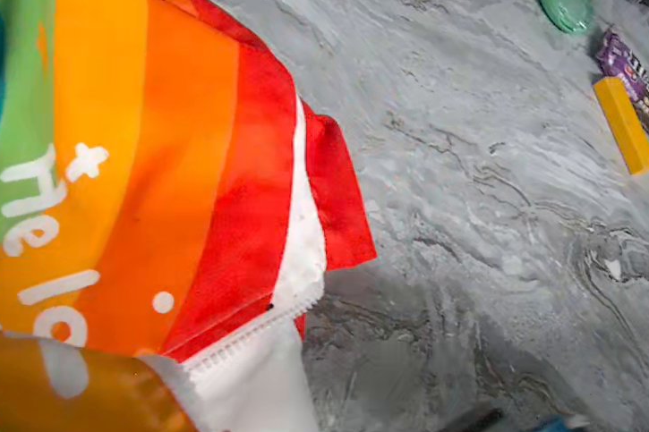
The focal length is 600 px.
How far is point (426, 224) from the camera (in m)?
0.394
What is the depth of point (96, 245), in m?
0.225
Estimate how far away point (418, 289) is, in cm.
37.2
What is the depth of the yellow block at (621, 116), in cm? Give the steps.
True size ≈ 9.3 cm
Endpoints: (604, 78), (646, 171)
Size in pixels = √((646 − 604)² + (171 − 78)²) = 102 px
Depth = focal length × true size ÷ size in pixels = 600 × 9.3 ÷ 102 = 54.7 cm
